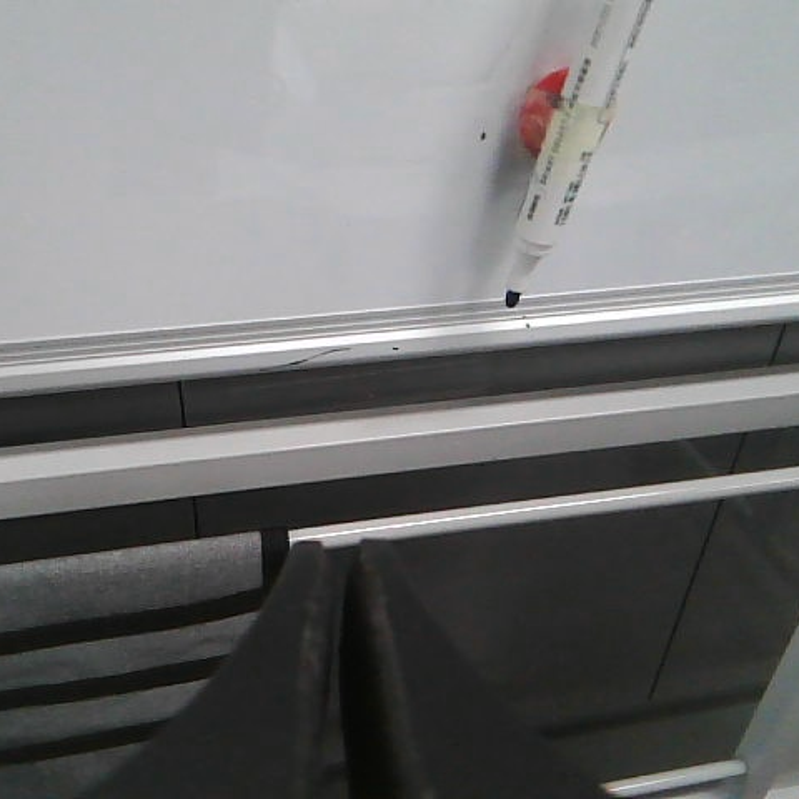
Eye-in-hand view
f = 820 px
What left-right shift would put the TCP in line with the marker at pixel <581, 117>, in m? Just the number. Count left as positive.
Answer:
-0.071
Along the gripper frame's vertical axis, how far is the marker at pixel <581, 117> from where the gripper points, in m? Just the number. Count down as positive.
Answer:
-0.056
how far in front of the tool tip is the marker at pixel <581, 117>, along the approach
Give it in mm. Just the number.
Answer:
147
